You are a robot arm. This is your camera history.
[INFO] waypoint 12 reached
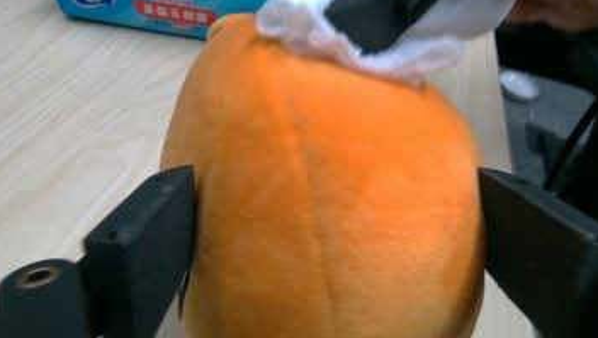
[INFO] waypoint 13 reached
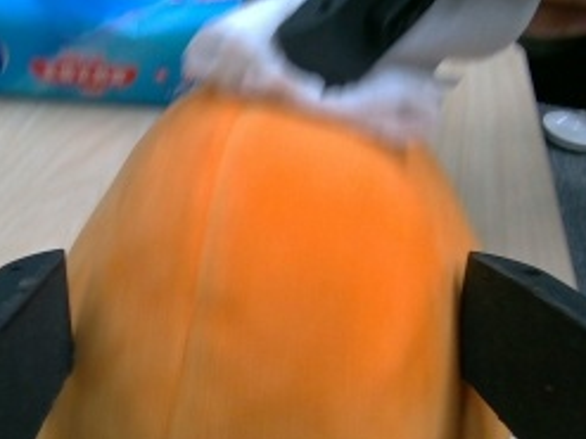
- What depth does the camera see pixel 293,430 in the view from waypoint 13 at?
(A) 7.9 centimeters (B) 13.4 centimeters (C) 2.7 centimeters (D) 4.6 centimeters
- (A) 7.9 centimeters
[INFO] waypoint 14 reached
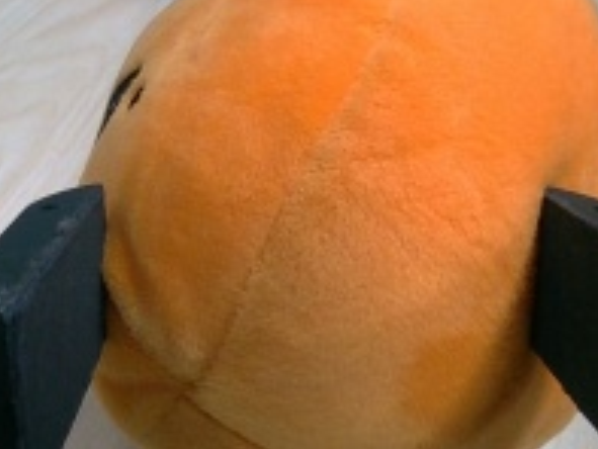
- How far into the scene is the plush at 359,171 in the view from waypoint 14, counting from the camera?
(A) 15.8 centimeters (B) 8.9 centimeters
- (B) 8.9 centimeters
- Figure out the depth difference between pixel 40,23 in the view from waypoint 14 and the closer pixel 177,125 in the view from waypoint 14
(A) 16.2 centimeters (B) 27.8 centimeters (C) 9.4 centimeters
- (A) 16.2 centimeters
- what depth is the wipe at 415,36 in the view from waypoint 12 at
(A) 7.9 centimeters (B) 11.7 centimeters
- (B) 11.7 centimeters
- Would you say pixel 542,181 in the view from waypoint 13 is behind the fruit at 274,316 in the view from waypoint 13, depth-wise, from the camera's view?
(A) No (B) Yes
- (B) Yes
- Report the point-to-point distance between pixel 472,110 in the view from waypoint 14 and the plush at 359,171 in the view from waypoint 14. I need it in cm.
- 1.7 centimeters.
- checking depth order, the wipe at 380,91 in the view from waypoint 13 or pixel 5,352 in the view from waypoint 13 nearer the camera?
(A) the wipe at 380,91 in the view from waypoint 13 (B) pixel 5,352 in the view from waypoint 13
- (B) pixel 5,352 in the view from waypoint 13
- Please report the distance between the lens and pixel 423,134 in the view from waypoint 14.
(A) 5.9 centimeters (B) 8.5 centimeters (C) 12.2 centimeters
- (B) 8.5 centimeters
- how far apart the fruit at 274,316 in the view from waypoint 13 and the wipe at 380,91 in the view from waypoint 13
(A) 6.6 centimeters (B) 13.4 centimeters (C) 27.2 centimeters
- (A) 6.6 centimeters
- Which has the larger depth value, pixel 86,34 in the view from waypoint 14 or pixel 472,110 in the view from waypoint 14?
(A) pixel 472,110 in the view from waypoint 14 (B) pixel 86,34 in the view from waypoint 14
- (B) pixel 86,34 in the view from waypoint 14
